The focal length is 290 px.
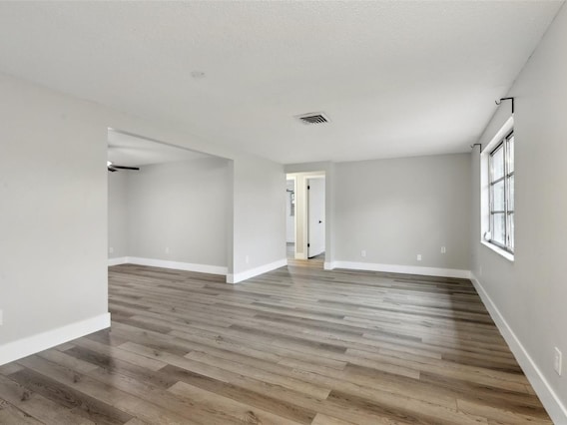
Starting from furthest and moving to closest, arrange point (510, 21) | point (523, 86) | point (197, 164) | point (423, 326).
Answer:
point (197, 164)
point (423, 326)
point (523, 86)
point (510, 21)

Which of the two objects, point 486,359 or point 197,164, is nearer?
point 486,359

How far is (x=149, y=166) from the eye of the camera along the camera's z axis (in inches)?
273

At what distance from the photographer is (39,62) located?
226 cm

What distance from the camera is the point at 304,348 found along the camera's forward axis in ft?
8.68

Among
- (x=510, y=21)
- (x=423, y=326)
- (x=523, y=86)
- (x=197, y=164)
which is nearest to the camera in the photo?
(x=510, y=21)

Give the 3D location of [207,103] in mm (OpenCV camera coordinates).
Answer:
(-777, -1114, 3013)

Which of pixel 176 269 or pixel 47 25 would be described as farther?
pixel 176 269

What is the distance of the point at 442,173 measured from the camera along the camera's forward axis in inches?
220

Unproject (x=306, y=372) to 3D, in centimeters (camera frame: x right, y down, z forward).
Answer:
(18, 122, 224)

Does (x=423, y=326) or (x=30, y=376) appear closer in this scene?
(x=30, y=376)

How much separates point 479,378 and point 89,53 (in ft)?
12.0

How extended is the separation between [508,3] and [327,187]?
490cm

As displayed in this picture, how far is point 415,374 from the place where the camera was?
2.20 metres

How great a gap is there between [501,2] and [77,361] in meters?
3.83

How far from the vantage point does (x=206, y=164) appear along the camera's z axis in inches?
243

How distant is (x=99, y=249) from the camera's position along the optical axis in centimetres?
311

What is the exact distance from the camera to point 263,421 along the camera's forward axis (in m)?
1.72

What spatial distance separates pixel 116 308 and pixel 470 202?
5.95 metres

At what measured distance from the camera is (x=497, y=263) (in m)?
3.13

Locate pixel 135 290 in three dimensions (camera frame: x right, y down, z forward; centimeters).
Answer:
(-235, 124, 471)

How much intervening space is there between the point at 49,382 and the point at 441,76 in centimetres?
382

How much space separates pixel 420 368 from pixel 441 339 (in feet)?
2.18
